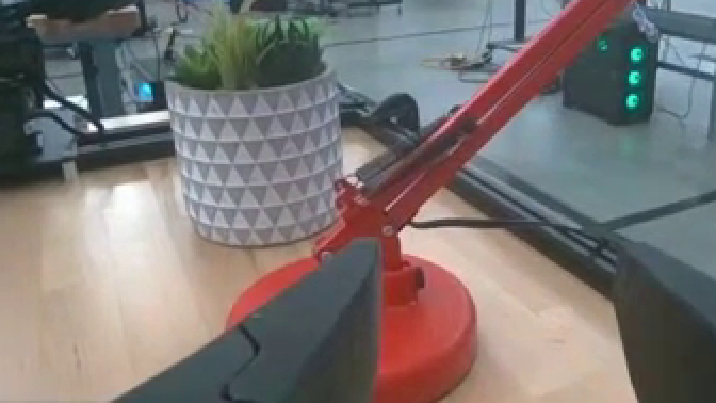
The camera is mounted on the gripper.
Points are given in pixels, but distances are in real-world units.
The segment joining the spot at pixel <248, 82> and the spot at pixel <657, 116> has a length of 352.4 cm.
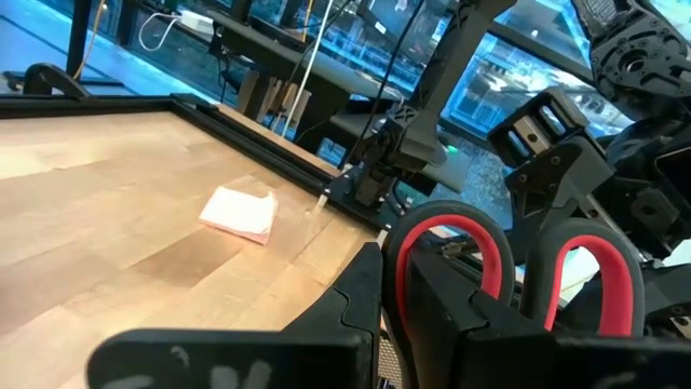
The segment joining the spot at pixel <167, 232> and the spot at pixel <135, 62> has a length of 354.8 cm.
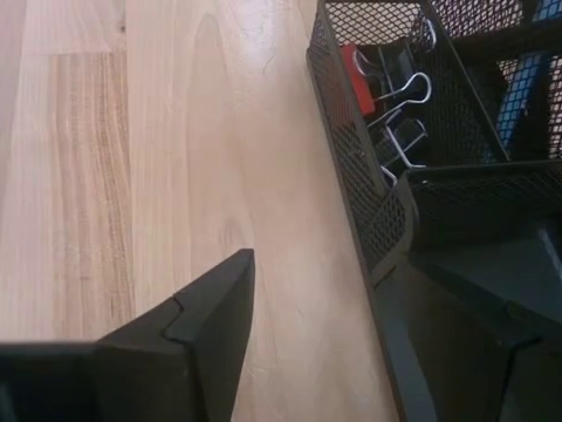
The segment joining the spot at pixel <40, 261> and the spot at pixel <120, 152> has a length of 5.2 cm.
